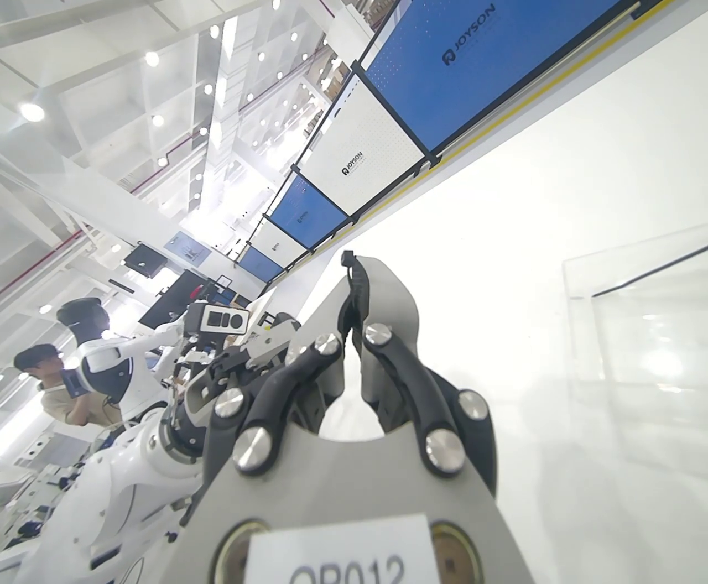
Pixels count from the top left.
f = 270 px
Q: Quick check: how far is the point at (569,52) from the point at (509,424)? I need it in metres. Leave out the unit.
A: 2.42
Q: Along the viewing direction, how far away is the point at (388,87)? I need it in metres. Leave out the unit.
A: 2.10
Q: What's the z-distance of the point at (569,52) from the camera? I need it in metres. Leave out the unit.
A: 1.59
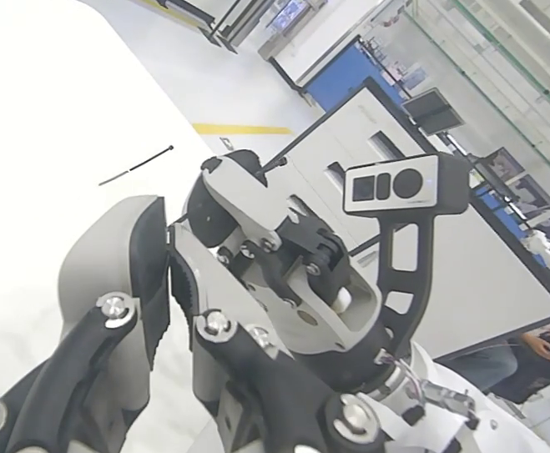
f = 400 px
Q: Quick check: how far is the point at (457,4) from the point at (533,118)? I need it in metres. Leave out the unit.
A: 1.39
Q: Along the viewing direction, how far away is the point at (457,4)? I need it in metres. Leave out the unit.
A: 4.46
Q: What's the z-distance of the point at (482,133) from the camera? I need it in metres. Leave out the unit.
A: 4.78
